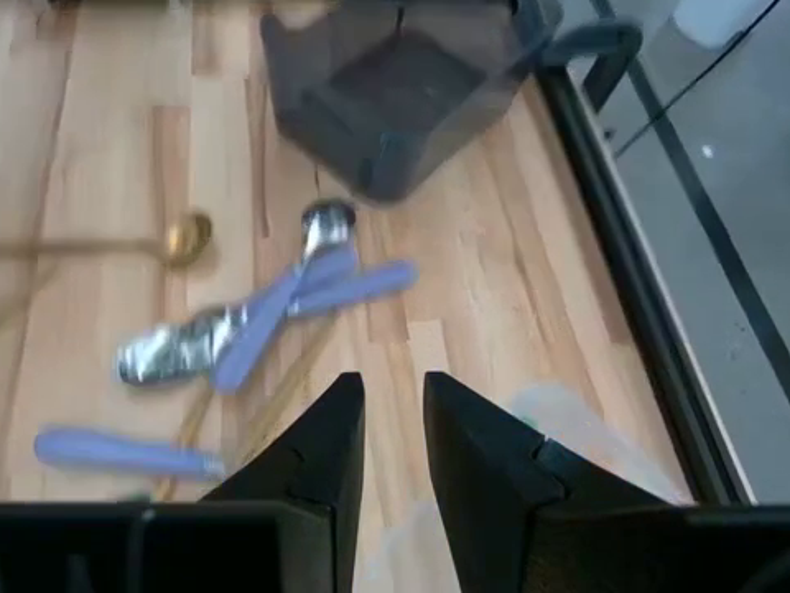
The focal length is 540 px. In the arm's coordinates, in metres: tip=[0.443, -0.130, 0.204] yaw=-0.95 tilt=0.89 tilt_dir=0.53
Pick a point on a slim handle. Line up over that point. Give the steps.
Slim handle: at (69, 445)
Going straight down, the gripper lands at: (328, 522)
Gap right in the image ≈ -0.135 m
Gap up in the image ≈ 0.031 m
Image right, in the arm's axes = (cos(yaw), sin(yaw)) = (cos(-0.95), sin(-0.95)) = (0.582, -0.813)
Image up, in the arm's axes = (-sin(yaw), cos(yaw)) = (0.813, 0.582)
Move = gap right * image right + gap up * image up = -0.135 * (0.582, -0.813) + 0.031 * (0.813, 0.582) = (-0.053, 0.128) m
Goal = tip + move = (0.443, -0.130) + (-0.053, 0.128) = (0.390, -0.002) m
Distance to move = sqrt((-0.053)^2 + 0.128^2) = 0.139 m
Lined up to begin with (within 0.02 m)? 0.139 >= 0.02, so no
